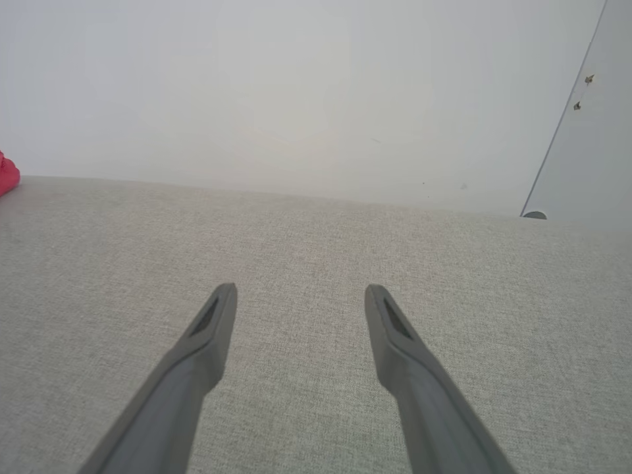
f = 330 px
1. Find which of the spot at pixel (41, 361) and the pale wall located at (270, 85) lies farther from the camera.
It would be the pale wall located at (270, 85).
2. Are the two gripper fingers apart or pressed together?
The two gripper fingers are apart.
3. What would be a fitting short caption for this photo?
Gripper above a bare surface
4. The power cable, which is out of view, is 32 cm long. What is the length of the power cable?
The power cable is 32 cm long.
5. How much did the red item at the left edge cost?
The photo can't tell us what the red item cost.
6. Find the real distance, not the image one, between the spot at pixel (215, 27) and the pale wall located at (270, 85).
0.111m or so.
